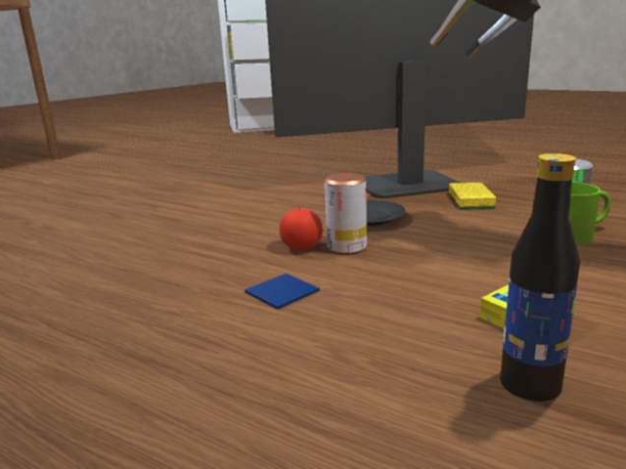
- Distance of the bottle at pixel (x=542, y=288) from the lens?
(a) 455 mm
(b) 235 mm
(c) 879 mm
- (a)
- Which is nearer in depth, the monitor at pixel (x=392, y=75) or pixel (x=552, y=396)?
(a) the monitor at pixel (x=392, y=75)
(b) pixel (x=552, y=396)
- (b)
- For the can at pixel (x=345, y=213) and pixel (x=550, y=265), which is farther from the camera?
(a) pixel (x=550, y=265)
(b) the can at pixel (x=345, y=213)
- (b)
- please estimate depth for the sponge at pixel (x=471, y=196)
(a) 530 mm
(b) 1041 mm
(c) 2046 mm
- (b)
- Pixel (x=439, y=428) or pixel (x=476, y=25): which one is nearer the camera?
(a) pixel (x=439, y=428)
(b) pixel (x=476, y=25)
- (a)
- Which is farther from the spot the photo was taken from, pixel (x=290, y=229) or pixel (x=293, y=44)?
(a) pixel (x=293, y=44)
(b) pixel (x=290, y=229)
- (a)
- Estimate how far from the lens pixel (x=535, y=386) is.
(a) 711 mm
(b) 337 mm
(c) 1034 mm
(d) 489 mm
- (d)
